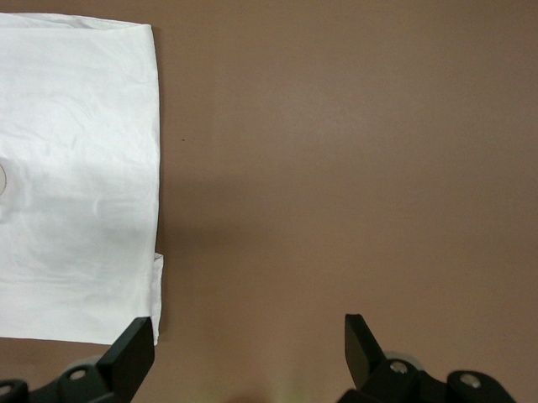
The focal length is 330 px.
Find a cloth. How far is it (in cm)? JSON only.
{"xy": [81, 268], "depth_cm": 62.2}
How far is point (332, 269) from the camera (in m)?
0.647
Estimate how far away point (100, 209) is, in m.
0.610
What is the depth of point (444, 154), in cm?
61.2
